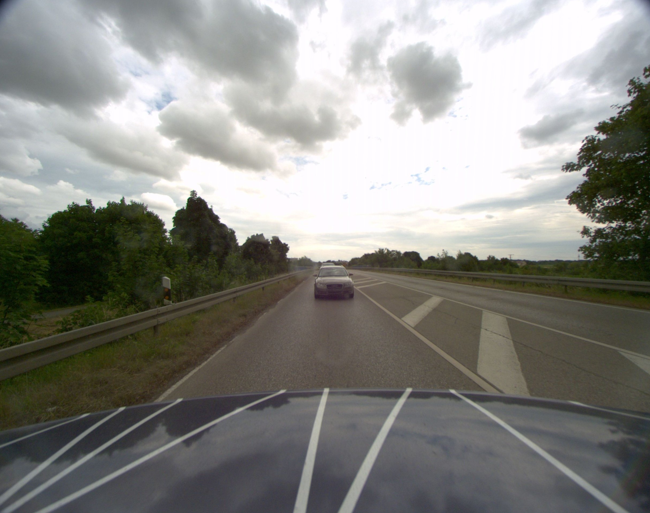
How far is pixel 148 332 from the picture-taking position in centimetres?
429

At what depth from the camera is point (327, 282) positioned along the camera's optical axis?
10407mm

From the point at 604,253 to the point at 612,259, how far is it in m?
1.01

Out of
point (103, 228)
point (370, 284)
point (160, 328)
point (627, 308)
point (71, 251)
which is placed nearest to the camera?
point (160, 328)

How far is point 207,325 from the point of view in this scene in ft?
20.4

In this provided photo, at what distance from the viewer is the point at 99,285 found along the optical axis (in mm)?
20508

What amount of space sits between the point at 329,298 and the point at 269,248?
3213 centimetres

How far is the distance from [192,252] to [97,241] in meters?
8.87

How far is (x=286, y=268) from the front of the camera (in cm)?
4850

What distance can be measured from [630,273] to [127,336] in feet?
54.3

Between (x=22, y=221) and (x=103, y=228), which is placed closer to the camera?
(x=103, y=228)

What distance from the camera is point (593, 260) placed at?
11.0 meters

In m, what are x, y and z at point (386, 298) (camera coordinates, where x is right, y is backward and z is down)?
(2.75, -10.88, 1.91)

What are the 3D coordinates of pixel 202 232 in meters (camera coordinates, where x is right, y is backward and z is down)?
(-9.08, -18.31, -1.72)

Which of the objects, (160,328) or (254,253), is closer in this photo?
(160,328)

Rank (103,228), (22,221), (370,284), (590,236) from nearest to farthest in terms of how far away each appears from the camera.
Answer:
(590,236), (370,284), (103,228), (22,221)

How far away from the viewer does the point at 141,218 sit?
22.5 metres

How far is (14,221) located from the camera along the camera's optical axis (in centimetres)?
3056

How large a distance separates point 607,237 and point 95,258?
104 ft

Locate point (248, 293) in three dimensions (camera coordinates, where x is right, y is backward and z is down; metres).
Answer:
(-3.07, -9.79, 1.49)

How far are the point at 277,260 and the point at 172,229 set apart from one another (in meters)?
27.9

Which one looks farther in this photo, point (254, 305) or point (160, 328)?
point (254, 305)

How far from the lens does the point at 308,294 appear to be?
43.4 ft
